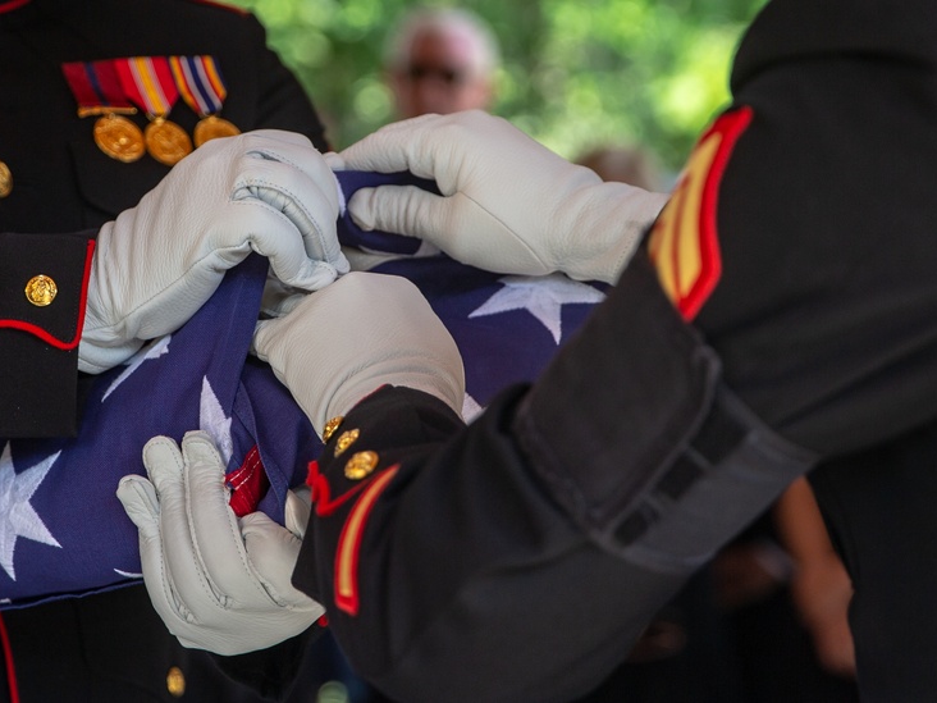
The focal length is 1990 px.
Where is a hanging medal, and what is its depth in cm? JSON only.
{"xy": [156, 105], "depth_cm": 145.7}
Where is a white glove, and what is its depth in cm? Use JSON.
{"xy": [499, 197], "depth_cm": 111.1}
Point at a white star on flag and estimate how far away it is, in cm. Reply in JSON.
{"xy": [539, 298], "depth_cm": 118.0}
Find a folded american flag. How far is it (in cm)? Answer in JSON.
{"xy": [69, 482], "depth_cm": 112.3}
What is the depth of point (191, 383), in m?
1.104
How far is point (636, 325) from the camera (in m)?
0.833
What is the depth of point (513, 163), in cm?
111.5
